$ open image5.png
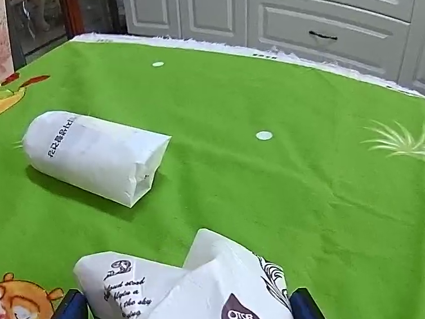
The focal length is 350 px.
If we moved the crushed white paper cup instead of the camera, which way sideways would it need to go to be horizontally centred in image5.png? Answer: Right
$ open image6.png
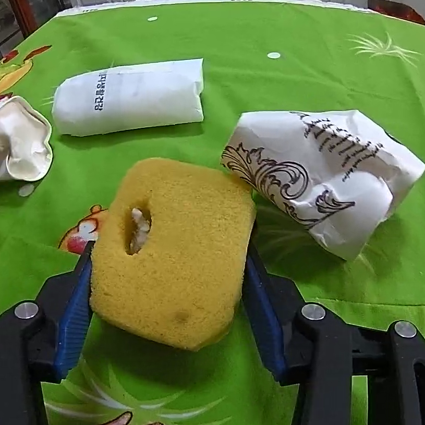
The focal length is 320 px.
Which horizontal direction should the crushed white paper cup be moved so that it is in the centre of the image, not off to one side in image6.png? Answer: Left
